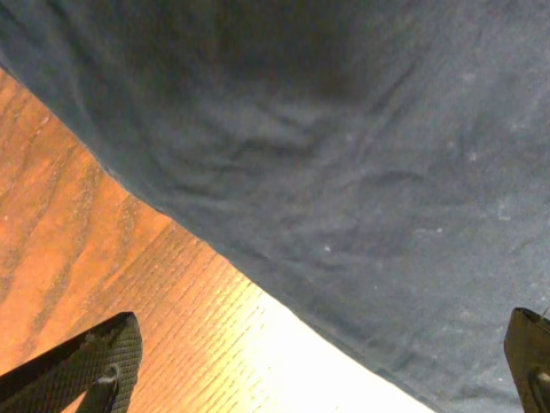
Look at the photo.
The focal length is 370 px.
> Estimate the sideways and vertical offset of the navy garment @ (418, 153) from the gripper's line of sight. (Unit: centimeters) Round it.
Right: 5cm, then up: 2cm
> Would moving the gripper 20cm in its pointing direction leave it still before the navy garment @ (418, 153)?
No
